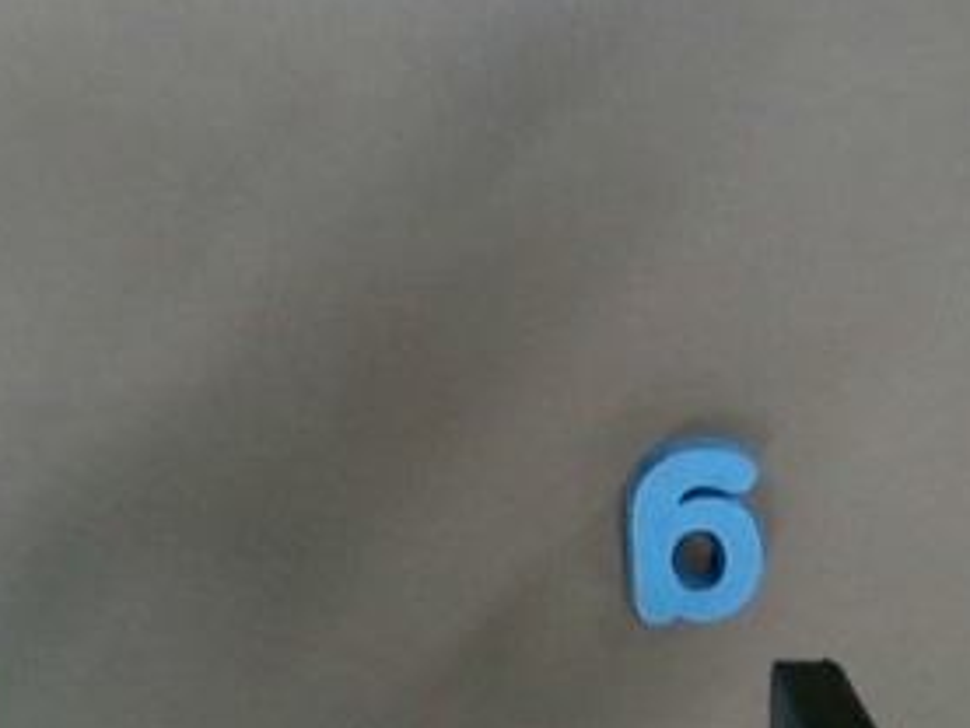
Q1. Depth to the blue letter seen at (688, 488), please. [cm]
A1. 25.4 centimetres.

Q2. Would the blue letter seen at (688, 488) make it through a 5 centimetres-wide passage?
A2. Yes.

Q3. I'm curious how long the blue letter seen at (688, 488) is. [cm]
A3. 3.4 centimetres.

